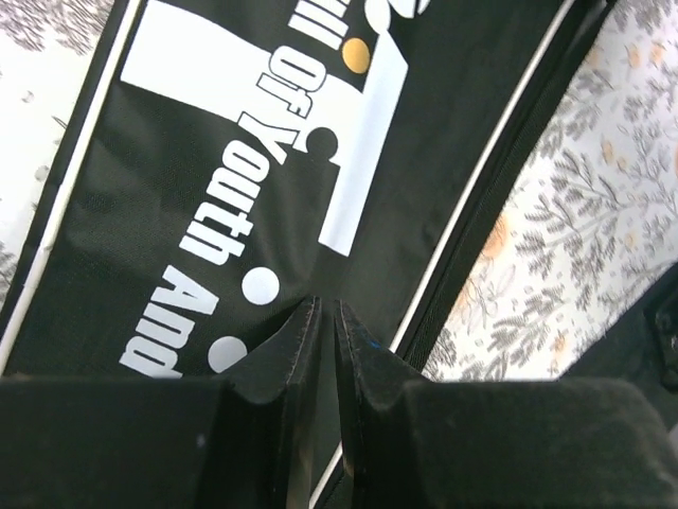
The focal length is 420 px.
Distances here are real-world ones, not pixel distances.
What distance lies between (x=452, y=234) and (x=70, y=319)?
0.599ft

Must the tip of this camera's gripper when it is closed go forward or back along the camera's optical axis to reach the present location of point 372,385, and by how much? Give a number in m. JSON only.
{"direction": "back", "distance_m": 0.074}

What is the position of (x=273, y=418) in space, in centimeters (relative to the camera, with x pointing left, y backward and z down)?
(0.7, -5.3, 2.0)

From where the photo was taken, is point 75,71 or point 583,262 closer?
point 75,71

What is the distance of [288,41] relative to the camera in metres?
0.170

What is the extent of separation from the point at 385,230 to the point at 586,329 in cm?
17.3

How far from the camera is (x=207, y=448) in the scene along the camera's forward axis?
1.35 inches

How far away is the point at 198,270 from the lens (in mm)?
162

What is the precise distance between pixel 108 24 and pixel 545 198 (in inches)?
9.30

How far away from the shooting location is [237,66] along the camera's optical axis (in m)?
0.164

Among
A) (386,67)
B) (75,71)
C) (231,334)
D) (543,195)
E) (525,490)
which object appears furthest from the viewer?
(543,195)

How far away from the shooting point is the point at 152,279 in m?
0.156

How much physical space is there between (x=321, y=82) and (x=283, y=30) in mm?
25

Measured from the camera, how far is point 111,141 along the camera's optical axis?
149 millimetres

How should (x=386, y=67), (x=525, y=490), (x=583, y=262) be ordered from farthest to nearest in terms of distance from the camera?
(x=583, y=262), (x=386, y=67), (x=525, y=490)

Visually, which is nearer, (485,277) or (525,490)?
(525,490)

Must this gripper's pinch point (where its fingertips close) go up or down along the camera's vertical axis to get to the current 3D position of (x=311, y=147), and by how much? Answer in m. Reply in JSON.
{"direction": "up", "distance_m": 0.065}

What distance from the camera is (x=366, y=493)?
0.072 m

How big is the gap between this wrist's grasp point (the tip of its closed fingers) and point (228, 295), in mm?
44

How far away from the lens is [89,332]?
5.78 inches

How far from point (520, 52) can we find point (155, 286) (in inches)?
9.18

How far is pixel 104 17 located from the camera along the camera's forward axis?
5.55 inches

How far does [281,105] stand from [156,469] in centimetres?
16.2

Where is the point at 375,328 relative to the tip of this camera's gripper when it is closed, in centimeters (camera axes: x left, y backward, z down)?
(-2.3, -5.2, 1.6)

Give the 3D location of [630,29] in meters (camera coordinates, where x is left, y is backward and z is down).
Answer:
(-0.200, -0.274, -0.153)

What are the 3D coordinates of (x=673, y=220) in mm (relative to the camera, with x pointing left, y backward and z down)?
(-265, -317, -30)

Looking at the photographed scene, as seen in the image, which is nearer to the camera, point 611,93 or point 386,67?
point 386,67
